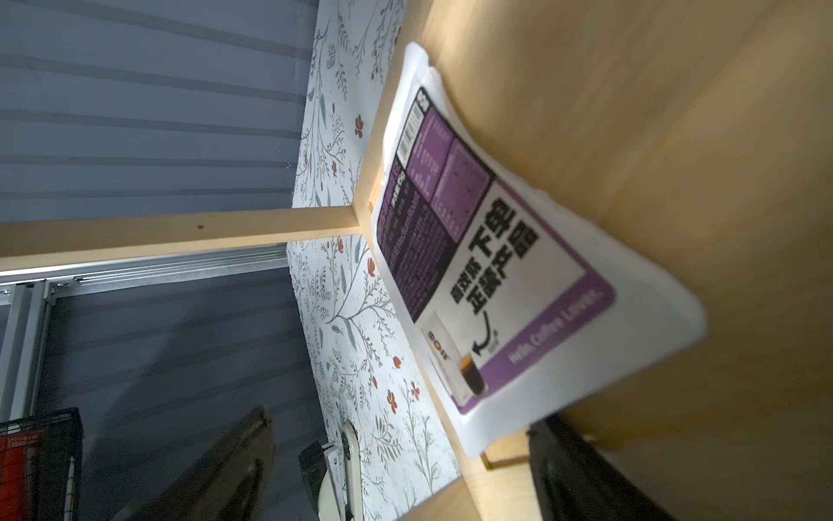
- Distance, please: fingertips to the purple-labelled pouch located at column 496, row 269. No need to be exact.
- roughly 5 cm
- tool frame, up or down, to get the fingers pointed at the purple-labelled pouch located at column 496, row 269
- up
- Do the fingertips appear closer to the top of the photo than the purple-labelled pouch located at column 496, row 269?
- no
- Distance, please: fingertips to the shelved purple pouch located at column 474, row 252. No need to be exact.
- roughly 6 cm
